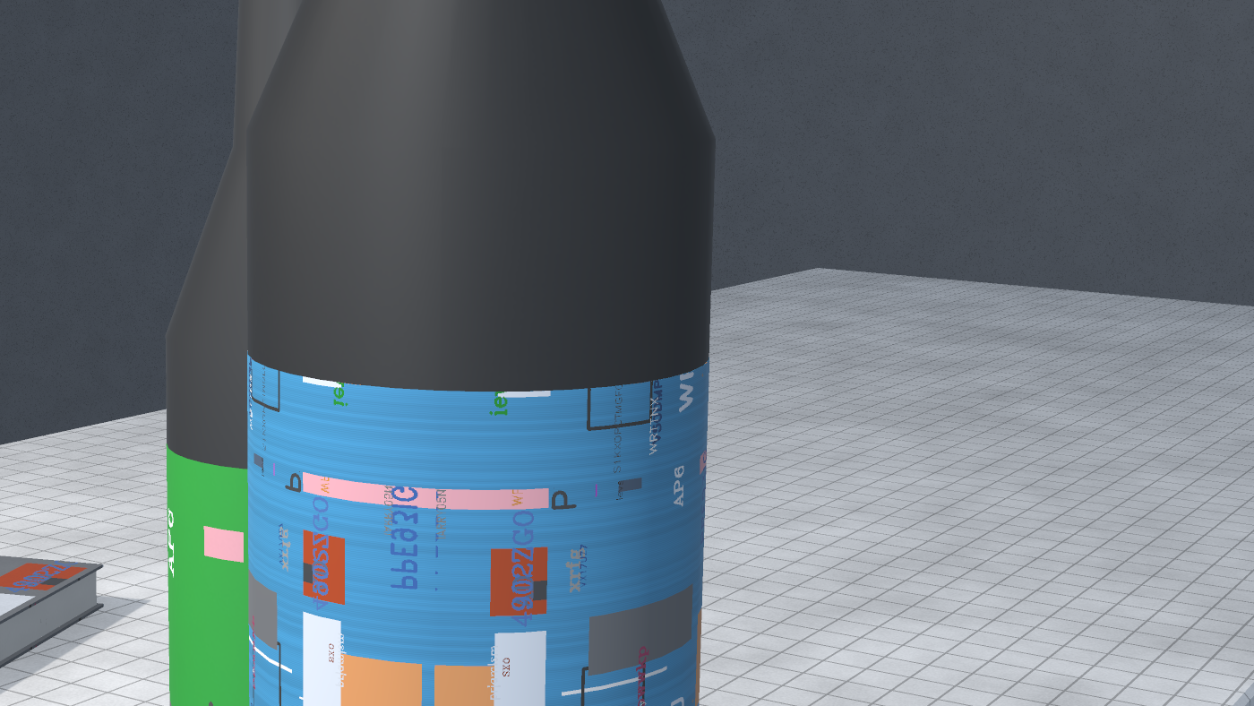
how far away is point (404, 477) from point (329, 217)
Options: 6 centimetres | 4 centimetres | 8 centimetres | 12 centimetres
4 centimetres

What's the distance between point (211, 671) and point (358, 585)?
Options: 20 centimetres | 12 centimetres | 32 centimetres
12 centimetres

How far into the scene is point (211, 671), counting from the camera?
Options: 87 centimetres | 379 centimetres | 181 centimetres | 41 centimetres
41 centimetres

Would you say point (1031, 434) or point (624, 315) is farther from the camera?
Options: point (1031, 434) | point (624, 315)
point (1031, 434)

I want to know how far point (624, 315) is from point (615, 431).
2 centimetres

How far back from the lens is point (615, 431)?
Options: 53 centimetres | 31 centimetres
31 centimetres

